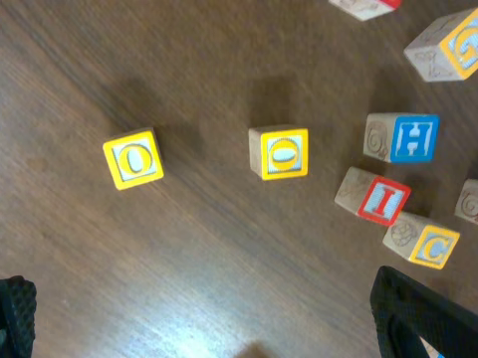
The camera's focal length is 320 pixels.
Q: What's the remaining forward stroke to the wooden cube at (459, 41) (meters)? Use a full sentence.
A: In the pointing direction, the distance still to close between the jaws and the wooden cube at (459, 41) is 0.141 meters.
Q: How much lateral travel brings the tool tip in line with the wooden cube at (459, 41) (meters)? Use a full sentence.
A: Lining my fingers up with the wooden cube at (459, 41) takes a sideways move of 0.162 meters to the right.
